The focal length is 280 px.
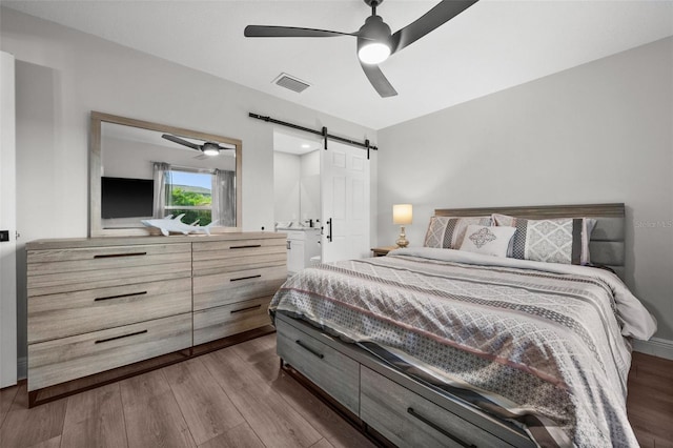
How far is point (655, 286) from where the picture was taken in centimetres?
223

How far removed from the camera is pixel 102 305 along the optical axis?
5.95ft

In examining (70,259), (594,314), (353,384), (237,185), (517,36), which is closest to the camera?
(594,314)

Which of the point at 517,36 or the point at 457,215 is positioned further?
the point at 457,215

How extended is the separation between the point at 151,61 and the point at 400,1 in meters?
2.12

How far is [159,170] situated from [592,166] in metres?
3.88

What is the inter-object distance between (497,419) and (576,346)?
13.8 inches

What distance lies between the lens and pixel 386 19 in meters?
1.99

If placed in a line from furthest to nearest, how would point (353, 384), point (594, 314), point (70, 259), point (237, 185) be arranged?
1. point (237, 185)
2. point (70, 259)
3. point (353, 384)
4. point (594, 314)

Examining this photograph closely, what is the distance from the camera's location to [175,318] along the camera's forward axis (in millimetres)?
2086

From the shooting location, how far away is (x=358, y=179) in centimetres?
416

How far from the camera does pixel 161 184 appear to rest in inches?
96.5

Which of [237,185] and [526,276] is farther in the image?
[237,185]

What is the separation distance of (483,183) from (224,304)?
301 centimetres

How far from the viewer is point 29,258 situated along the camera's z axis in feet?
5.27

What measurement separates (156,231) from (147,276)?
58 centimetres

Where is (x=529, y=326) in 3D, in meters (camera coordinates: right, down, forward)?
(0.66, 0.35, 0.96)

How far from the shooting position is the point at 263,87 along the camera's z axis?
3006mm

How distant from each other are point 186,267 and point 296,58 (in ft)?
6.56

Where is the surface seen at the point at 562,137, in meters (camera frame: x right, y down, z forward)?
(2.17, -0.83, 2.68)

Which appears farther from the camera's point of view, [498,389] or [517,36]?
[517,36]

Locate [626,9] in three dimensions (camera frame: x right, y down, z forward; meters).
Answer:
(1.97, -1.46, 1.90)

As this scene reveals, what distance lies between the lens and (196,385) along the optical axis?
1.81 meters
